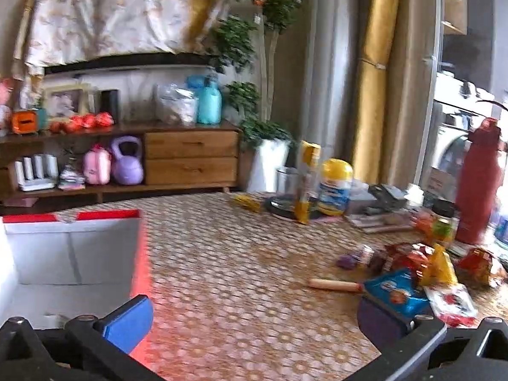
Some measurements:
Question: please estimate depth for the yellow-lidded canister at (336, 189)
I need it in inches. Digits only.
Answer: 23.9

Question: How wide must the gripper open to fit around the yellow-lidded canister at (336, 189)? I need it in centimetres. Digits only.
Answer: 6.1

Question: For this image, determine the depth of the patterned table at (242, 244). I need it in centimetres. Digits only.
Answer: 51.5

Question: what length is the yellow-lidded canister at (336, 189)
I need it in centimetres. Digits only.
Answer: 11.3

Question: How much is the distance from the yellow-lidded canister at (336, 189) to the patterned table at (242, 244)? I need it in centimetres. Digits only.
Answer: 22.3

